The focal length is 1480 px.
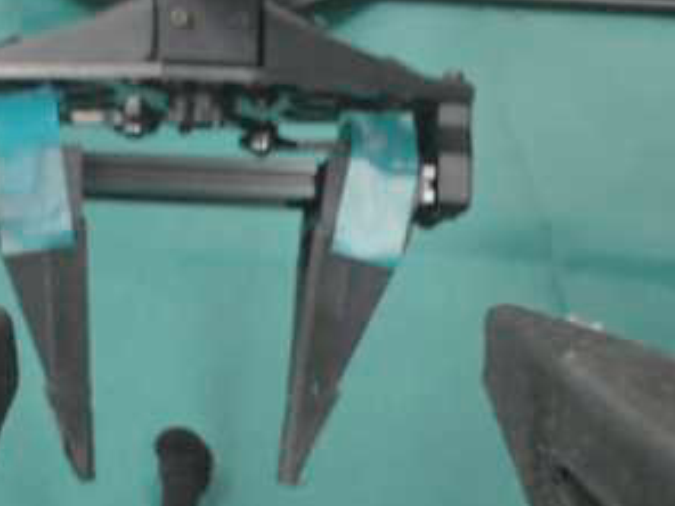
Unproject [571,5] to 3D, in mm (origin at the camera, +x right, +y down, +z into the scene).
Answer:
(126, -134, 813)

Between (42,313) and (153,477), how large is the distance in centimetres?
16.6

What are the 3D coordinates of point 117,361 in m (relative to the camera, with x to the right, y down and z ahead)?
(-0.078, 0.038, 0.520)

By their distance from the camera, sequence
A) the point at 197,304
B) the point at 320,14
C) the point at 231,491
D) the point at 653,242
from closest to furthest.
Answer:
the point at 231,491
the point at 197,304
the point at 653,242
the point at 320,14

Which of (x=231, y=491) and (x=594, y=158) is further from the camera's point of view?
(x=594, y=158)

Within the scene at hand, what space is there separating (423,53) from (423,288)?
21.0cm

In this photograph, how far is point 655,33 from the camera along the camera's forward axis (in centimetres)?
80.3

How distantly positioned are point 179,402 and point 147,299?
61 mm

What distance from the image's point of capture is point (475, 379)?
533mm

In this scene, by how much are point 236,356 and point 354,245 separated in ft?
0.670

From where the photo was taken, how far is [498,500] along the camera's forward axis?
48.0 cm

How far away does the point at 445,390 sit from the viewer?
52.6 cm

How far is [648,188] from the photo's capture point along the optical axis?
663 mm

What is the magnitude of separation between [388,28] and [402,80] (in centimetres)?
44.4

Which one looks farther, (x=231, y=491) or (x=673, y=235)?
(x=673, y=235)

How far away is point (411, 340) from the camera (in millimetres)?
549

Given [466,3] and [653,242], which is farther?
[466,3]

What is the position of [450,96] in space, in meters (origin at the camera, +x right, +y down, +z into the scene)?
(0.026, -0.036, 0.340)

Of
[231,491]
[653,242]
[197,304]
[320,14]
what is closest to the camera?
[231,491]

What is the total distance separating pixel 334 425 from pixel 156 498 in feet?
0.232

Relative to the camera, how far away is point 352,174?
1.105 feet

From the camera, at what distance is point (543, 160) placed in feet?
2.209

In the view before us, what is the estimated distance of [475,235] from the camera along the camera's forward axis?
61.3cm
